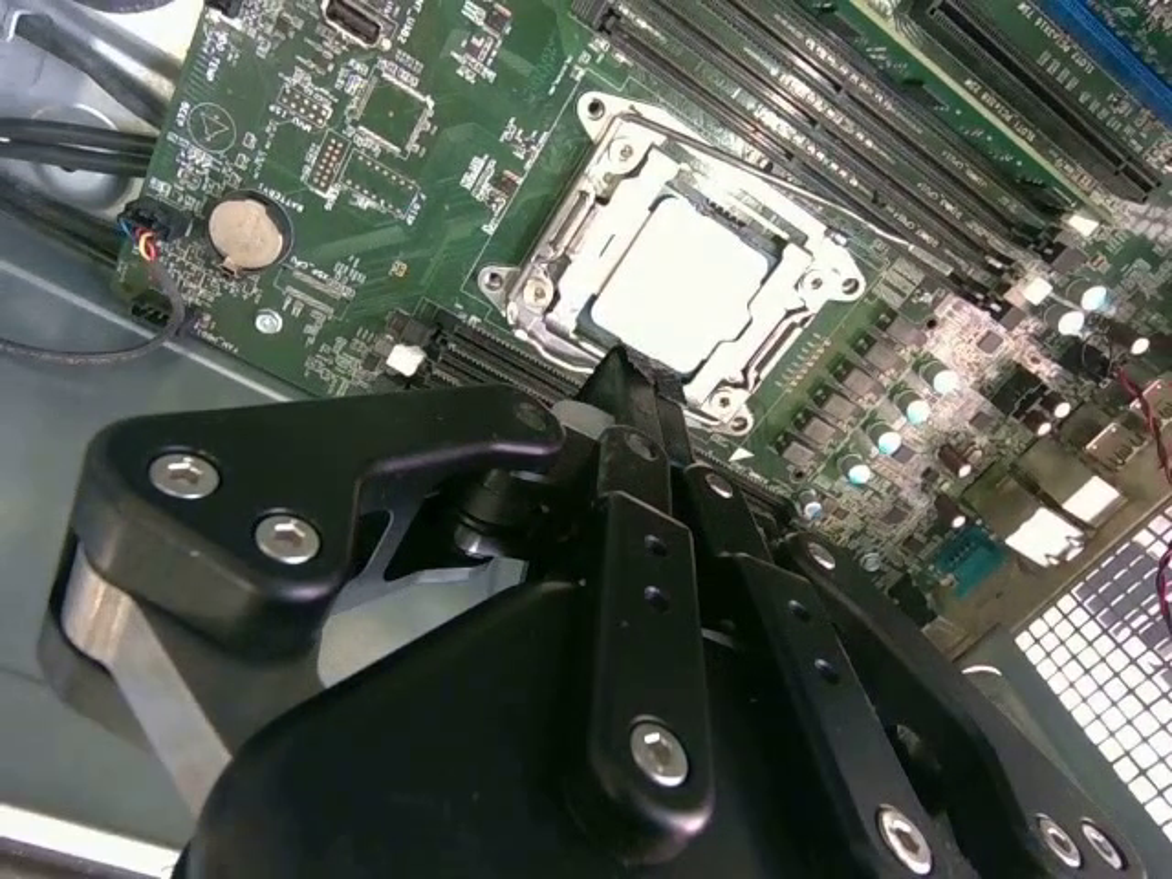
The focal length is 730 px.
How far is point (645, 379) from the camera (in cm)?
15.8
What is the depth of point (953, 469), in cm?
25.0
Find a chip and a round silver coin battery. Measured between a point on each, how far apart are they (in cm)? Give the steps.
Chip: pixel (682, 292), depth ≈ 21.5 cm
Round silver coin battery: pixel (240, 229), depth ≈ 20.2 cm
Offset across the image ≈ 12.6 cm
Depth offset = 21.5 - 20.2 = 1.3 cm
Total distance = sqrt(offset across the image^2 + depth offset^2) = sqrt(12.6^2 + 1.3^2) = 12.7 cm
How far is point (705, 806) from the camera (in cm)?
6.3
